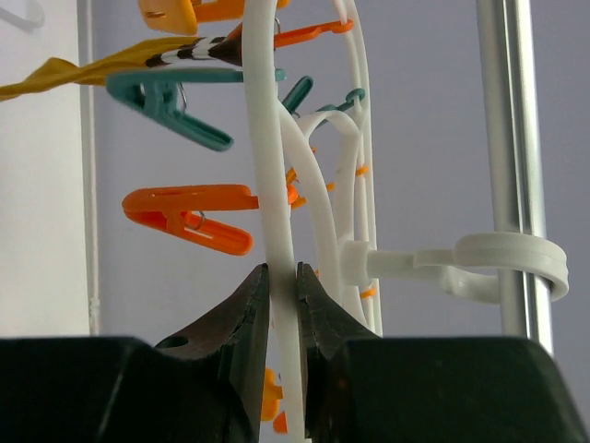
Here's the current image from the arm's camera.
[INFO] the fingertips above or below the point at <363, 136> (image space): below
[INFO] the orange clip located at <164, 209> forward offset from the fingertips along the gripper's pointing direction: 0.025 m
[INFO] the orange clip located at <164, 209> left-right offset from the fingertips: 0.052 m left
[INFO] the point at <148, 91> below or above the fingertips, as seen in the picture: above
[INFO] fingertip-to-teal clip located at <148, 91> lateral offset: 0.051 m left
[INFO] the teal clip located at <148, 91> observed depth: 0.138 m
